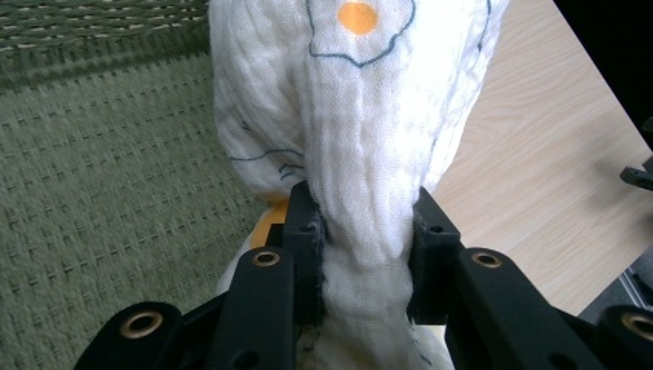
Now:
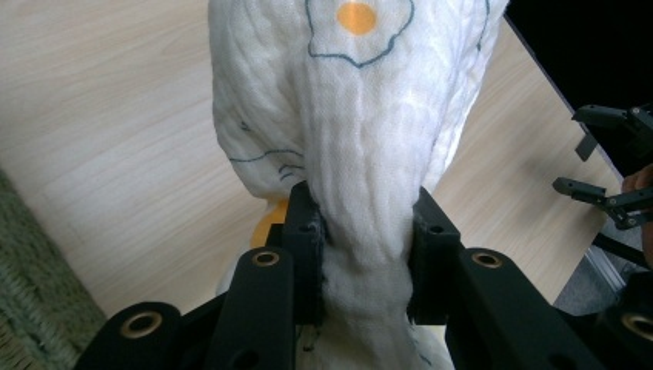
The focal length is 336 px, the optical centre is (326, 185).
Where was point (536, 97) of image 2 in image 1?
[610, 115]
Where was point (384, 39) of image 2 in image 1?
moved
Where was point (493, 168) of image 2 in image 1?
[569, 161]
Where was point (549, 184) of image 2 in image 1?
[617, 184]
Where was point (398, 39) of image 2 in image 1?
moved
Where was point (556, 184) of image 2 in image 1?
[623, 173]
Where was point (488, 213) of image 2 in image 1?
[563, 193]
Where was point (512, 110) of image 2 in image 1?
[588, 120]
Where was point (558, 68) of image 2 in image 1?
[631, 99]
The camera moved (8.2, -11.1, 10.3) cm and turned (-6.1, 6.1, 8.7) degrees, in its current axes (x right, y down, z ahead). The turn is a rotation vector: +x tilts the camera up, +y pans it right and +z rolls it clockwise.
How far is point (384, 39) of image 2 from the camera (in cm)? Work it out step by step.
Same point in image 1: it moved, so can't triangulate
Estimated depth ≈ 7.7 cm
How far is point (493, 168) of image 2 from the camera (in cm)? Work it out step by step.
Same point in image 1: (569, 161)
Lens distortion: small
Without the rotation = (569, 161) rotated by (6.1, -6.1, -8.7) degrees = (514, 95)
Disparity in y = 95 − 168 = -73 px
Pixels from centre = 95 − 185 = -90 px
Depth = (focal length × move down − pixels from centre × move ahead) ÷ disparity = (336 × (-11.1) − (-90) × 10.3) ÷ (-73) = (-3729.6 − (-927)) ÷ (-73) = -2802.6 ÷ (-73) = 38.4 cm
